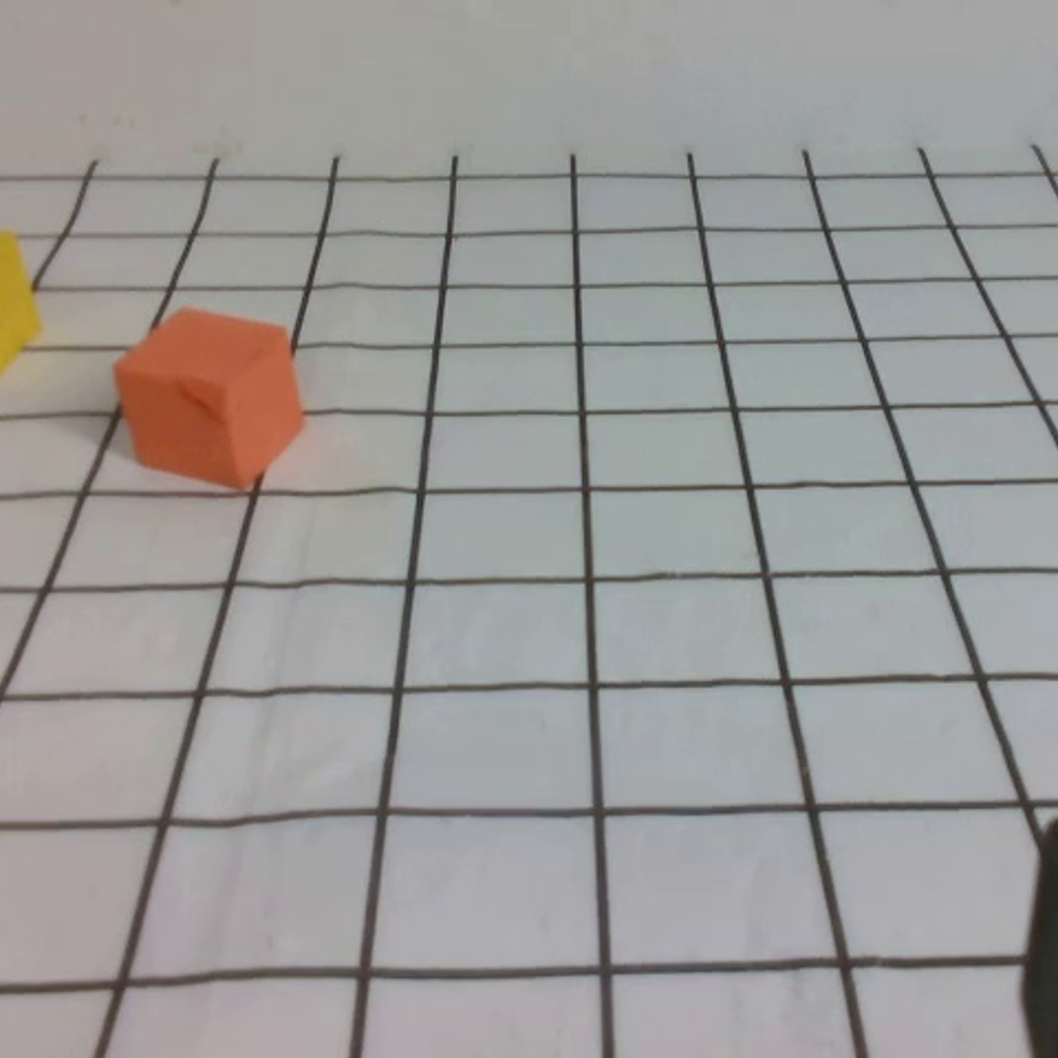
Operator: Suppose the image is mirrored so that its top and bottom trade places. Is the cube at (212, 397) then on the right or left side?
Robot: left
Operator: Is the cube at (212, 397) neither left of the centre nor in the exact middle of the photo?
Robot: no
